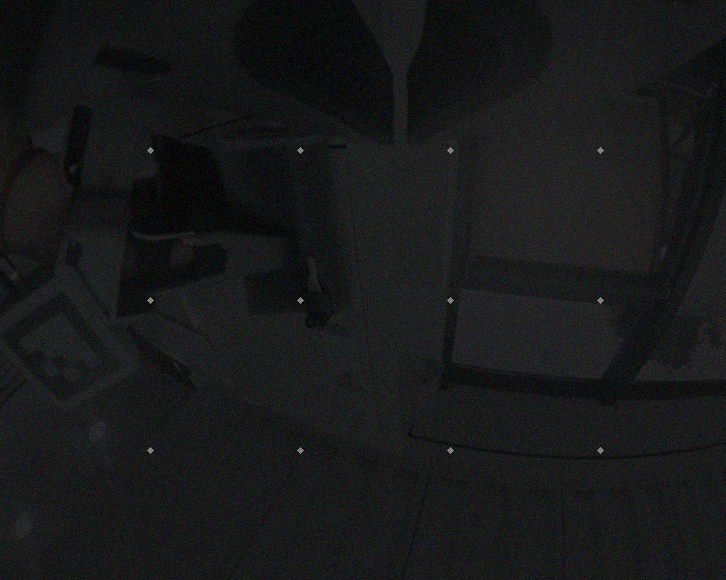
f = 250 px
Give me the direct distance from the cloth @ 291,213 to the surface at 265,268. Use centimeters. 4.2 centimeters
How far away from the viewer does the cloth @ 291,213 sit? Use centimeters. 17.1 centimeters
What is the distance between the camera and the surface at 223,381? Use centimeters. 52.2 centimeters
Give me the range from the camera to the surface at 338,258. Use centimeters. 19.3 centimeters
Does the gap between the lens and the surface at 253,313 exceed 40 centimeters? no
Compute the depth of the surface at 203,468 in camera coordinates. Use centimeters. 128.4 centimeters
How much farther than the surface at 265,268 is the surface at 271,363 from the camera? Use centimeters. 19.9 centimeters
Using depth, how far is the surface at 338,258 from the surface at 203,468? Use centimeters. 183.8 centimeters
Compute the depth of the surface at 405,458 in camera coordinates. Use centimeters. 119.4 centimeters
